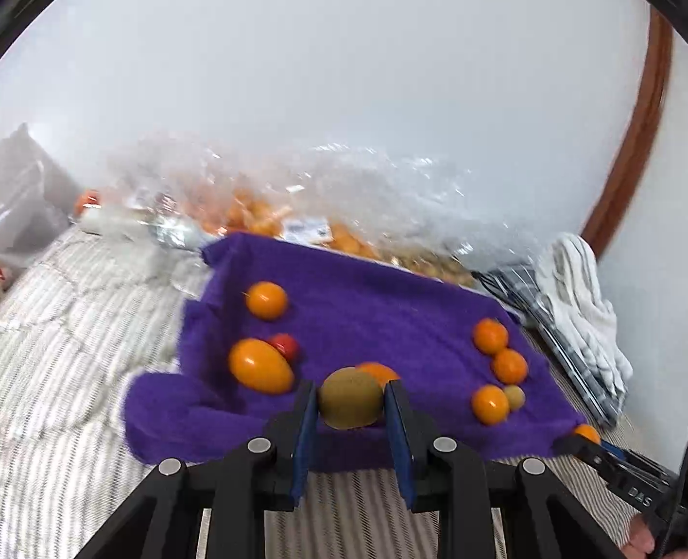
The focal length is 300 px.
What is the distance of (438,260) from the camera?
420 millimetres

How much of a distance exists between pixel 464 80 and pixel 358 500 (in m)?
0.53

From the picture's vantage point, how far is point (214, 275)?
221 mm

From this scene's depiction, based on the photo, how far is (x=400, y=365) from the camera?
247 millimetres

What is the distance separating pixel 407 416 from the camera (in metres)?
0.09

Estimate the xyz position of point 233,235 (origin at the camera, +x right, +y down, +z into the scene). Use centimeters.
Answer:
(-10.7, -4.5, 27.6)

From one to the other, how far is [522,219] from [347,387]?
56.6cm

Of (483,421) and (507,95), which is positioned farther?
(507,95)

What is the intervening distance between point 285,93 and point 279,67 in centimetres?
4.3

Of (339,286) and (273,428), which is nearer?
(273,428)

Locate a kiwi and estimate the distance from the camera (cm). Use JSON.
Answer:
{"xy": [351, 399], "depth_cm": 10.7}

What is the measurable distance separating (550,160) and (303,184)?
474mm

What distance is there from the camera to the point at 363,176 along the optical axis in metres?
0.39

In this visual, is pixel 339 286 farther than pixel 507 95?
No

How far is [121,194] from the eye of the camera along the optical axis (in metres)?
0.26

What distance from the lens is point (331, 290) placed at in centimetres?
30.5

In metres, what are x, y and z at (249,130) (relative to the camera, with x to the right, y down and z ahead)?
(-0.132, -0.212, 0.370)

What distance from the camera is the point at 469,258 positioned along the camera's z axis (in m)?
0.46
